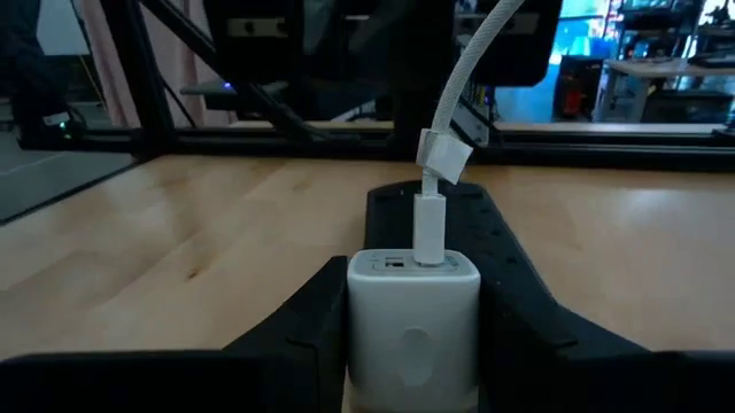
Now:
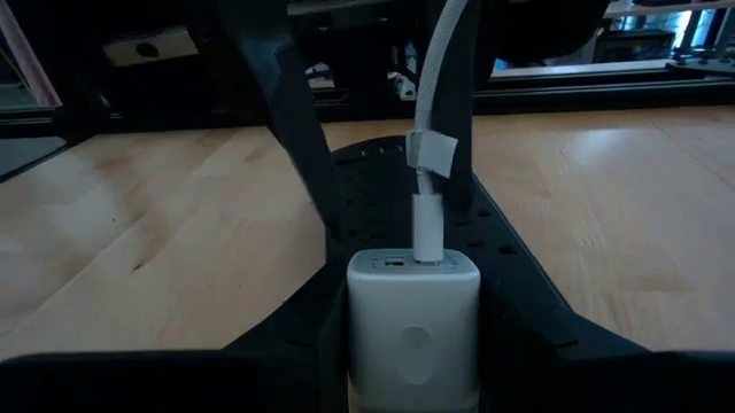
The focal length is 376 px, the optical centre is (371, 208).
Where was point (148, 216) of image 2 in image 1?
[203, 232]
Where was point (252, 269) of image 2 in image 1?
hidden
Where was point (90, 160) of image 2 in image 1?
[154, 177]
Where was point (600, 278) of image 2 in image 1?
hidden
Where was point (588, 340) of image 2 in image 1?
on the gripper
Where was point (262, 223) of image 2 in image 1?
[306, 247]
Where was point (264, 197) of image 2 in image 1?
[309, 224]
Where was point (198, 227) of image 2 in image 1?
[247, 246]
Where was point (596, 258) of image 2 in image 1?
hidden
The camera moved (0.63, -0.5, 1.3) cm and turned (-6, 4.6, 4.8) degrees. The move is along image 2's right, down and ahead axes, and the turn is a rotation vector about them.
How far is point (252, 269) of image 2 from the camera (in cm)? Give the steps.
Match in image 1: hidden, so can't triangulate
Estimated depth ≈ 19.9 cm
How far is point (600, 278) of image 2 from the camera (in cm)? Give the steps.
Match in image 1: hidden, so can't triangulate
Estimated depth ≈ 17.1 cm
